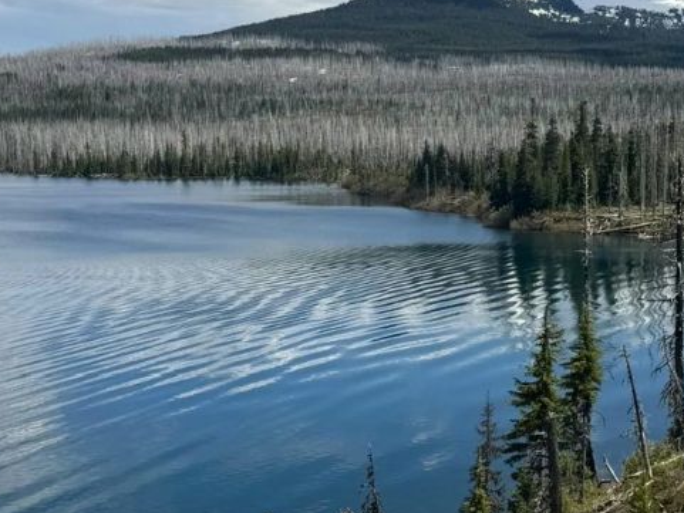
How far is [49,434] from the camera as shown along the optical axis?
4264 cm

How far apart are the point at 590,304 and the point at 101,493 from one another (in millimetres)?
39461

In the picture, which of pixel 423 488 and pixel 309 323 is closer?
pixel 423 488

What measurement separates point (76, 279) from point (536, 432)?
51860mm

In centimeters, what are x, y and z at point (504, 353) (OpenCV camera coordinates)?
(879, 522, 5596)

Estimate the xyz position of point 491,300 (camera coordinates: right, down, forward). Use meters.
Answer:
(10.16, 2.99, 70.11)

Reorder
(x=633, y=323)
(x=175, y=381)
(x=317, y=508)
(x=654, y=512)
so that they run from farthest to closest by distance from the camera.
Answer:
(x=633, y=323) → (x=175, y=381) → (x=317, y=508) → (x=654, y=512)

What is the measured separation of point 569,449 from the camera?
37.3 metres

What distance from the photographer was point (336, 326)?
63015 mm

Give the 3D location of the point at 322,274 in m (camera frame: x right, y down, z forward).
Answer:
(-1.47, 1.39, 80.39)

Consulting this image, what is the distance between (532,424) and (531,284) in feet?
146

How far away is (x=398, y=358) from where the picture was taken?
179ft

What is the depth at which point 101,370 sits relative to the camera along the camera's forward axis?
2061 inches

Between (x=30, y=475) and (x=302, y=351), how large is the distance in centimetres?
2014

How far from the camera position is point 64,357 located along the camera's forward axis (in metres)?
54.7

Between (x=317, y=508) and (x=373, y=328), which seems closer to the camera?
(x=317, y=508)

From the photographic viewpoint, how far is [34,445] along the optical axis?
4135 centimetres

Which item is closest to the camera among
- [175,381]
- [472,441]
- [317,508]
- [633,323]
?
[317,508]

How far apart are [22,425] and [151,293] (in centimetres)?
2867

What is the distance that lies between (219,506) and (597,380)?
1354 centimetres

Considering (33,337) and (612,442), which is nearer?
(612,442)

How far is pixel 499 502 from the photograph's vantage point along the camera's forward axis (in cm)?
3479

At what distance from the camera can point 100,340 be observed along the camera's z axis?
58.5m
